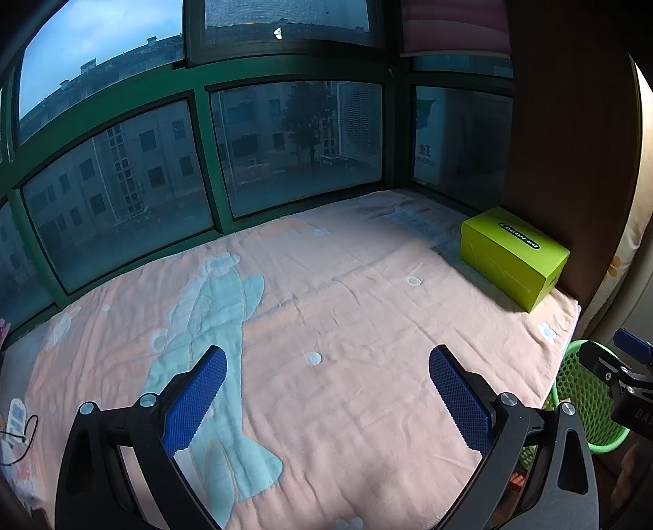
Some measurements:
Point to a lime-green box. (512,257)
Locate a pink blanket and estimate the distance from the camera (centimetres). (347,318), 38.6 cm
